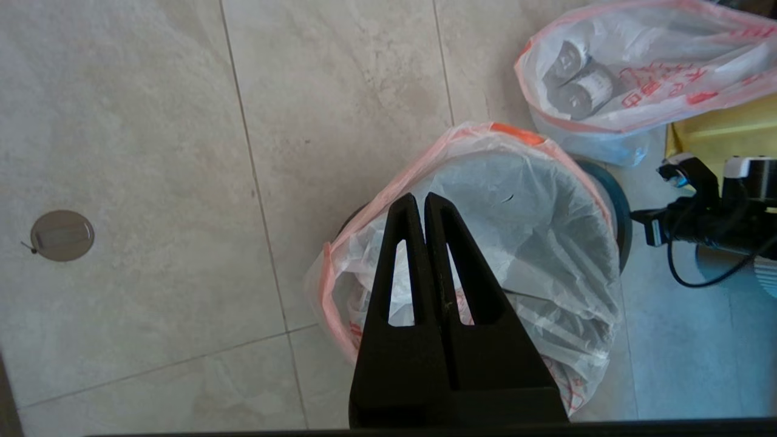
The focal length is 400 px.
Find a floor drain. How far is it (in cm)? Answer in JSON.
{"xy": [62, 236], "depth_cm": 45.6}
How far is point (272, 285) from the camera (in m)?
0.536
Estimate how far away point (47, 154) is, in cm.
45.2
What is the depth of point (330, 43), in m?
0.563
